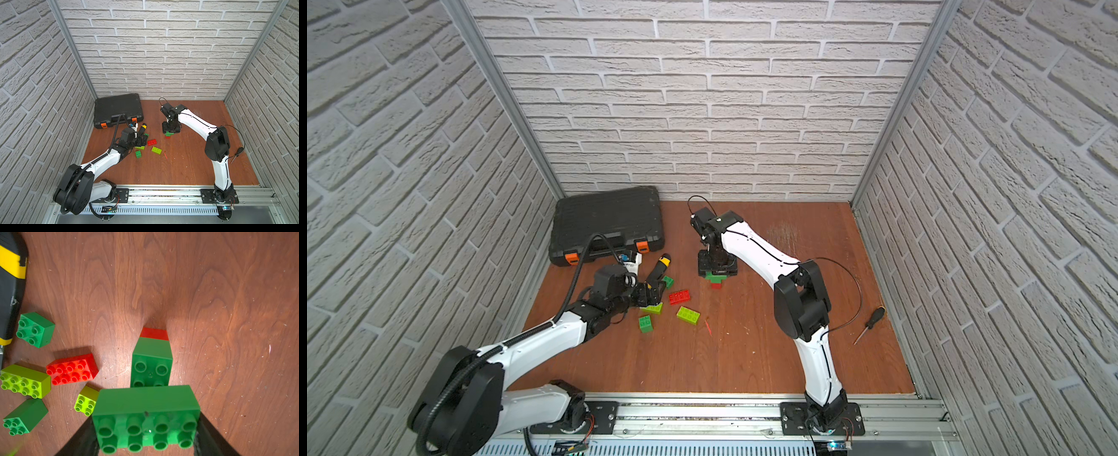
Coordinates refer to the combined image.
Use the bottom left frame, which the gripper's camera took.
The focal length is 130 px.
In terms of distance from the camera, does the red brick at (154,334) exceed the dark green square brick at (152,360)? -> yes
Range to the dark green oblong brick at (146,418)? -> 2.8 in
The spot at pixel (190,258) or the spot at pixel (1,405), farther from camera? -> the spot at pixel (1,405)
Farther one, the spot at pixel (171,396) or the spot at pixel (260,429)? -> the spot at pixel (260,429)
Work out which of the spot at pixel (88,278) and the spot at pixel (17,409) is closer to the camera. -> the spot at pixel (88,278)
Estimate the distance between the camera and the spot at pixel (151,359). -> 3.7 in
